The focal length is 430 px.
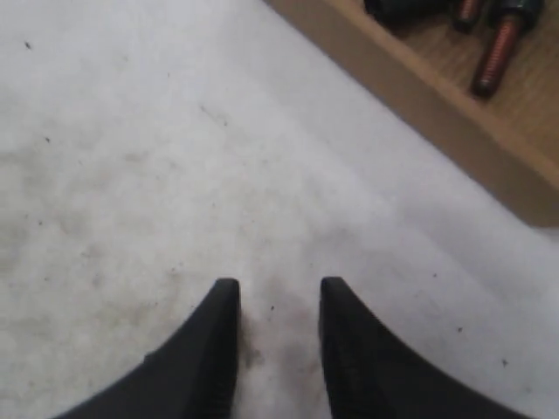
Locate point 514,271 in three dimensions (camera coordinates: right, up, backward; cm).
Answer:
(8.7, -3.0, -16.1)

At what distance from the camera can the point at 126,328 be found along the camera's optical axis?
15.7 centimetres

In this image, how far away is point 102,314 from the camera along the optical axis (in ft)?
0.52

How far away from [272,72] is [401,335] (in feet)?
0.37

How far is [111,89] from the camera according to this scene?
173mm

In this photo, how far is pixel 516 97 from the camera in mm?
169

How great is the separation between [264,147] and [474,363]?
11.1 centimetres

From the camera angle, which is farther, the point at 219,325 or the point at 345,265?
the point at 345,265

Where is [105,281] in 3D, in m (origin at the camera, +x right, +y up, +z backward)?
(-0.065, -0.034, -0.160)

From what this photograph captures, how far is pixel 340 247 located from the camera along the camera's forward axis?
0.532ft

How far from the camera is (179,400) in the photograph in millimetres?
64

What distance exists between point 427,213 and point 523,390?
2.78 inches

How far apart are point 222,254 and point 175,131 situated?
5.2 cm

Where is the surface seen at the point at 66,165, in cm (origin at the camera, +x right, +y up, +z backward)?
(-8.2, 1.0, -16.8)

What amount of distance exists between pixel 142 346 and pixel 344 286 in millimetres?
87

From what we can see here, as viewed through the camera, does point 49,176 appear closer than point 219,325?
No

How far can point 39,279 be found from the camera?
160 mm

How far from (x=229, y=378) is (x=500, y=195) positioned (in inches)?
4.57

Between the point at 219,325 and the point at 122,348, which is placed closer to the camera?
the point at 219,325

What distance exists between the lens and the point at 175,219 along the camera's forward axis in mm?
164

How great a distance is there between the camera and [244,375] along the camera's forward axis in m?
0.15
